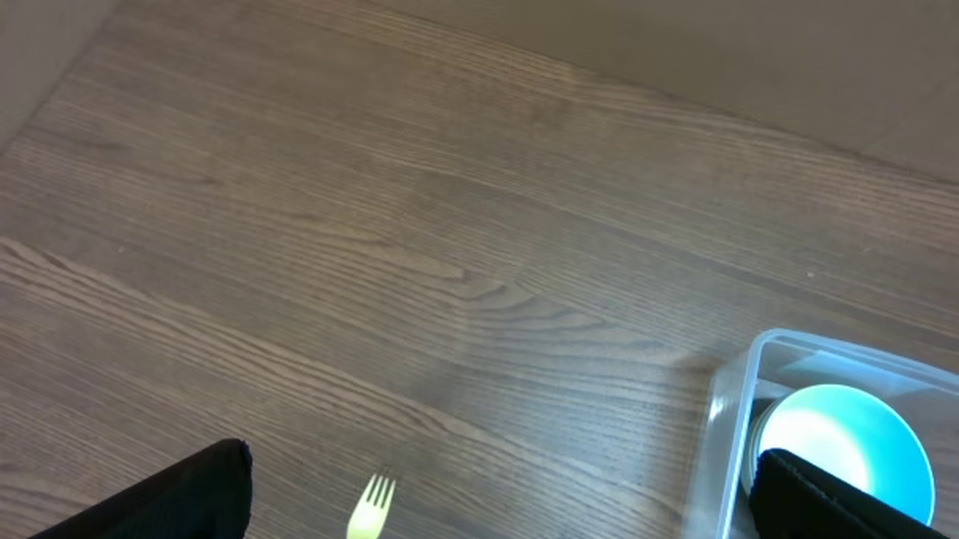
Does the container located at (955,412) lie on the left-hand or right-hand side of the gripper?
right
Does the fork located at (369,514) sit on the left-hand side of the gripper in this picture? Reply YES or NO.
YES
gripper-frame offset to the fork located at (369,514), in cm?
left: 10.7 centimeters, down: 26.3 centimeters, forward: 20.7 centimeters
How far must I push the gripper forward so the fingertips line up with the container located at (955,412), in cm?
21.6 centimeters
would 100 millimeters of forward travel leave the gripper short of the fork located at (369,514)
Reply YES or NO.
YES
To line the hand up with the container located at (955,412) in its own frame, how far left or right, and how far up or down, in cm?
right: 32.0 centimeters, down: 16.9 centimeters
